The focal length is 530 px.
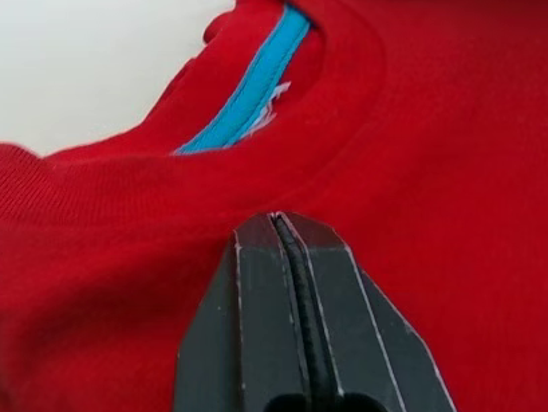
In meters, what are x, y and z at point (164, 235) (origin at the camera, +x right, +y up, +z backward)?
(-0.021, -0.006, -0.100)

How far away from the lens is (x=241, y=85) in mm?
144

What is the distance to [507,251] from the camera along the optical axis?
4.09 inches

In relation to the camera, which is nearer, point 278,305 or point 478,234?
point 278,305

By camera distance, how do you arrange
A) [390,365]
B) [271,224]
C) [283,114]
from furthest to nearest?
[283,114] → [271,224] → [390,365]

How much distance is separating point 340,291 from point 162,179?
0.189 ft

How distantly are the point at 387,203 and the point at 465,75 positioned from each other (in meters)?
0.051

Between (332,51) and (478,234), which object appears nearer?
(478,234)

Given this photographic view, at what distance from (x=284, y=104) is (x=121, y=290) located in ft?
0.230

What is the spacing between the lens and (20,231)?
0.335 feet

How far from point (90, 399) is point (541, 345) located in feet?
0.240

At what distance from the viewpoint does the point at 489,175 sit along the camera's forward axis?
119 mm

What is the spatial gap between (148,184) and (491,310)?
0.232 ft

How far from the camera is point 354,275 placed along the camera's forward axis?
7.3 centimetres

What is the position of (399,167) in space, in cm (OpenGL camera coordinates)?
(2.7, 0.9, -11.9)

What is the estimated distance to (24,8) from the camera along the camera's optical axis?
22.7 cm

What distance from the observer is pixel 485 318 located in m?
0.095

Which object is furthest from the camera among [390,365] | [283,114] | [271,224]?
[283,114]

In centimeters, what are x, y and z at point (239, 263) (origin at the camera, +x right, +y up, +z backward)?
(-0.5, -0.8, -7.2)

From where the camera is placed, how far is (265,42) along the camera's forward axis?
15.7cm

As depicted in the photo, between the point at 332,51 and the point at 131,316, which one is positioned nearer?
the point at 131,316

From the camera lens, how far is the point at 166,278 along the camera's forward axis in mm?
93
